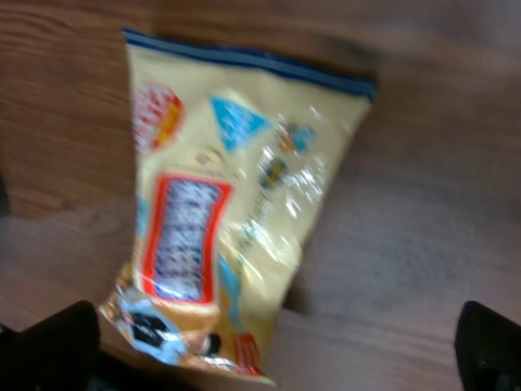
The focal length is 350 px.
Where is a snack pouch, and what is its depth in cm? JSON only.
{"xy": [245, 118], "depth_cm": 17.1}
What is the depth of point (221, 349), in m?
0.221
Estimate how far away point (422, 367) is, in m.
0.234
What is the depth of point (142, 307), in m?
0.216
